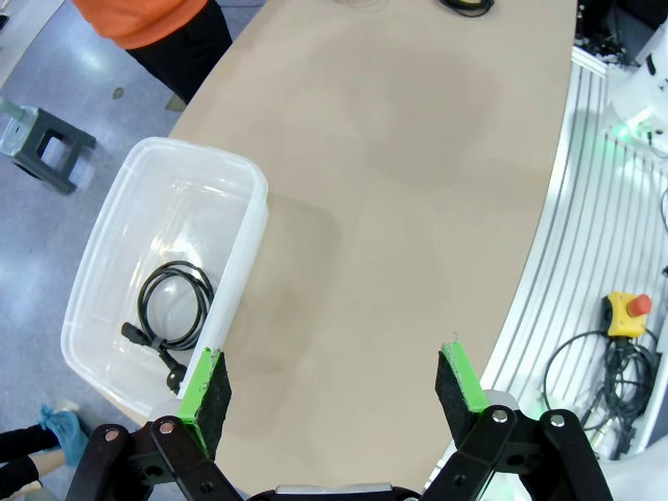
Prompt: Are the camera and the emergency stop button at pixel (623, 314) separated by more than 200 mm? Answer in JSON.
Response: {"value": true}

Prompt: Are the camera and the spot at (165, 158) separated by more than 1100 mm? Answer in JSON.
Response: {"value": false}

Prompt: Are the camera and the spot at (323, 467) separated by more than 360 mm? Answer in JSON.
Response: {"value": true}

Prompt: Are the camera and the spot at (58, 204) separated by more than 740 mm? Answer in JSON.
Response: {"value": true}

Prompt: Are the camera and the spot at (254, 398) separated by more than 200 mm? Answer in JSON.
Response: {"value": true}

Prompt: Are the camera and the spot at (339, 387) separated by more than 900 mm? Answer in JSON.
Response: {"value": false}

